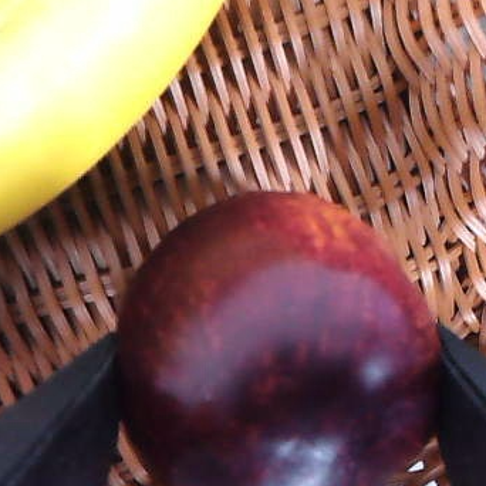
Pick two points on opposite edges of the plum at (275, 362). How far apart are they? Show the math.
True size ≈ 5.1 cm
Endpoints: (118, 362), (438, 362)
Apparent size = 438 - 118 = 320 px
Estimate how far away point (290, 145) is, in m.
0.160
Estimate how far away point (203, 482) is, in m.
0.095
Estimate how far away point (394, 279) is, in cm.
10.3
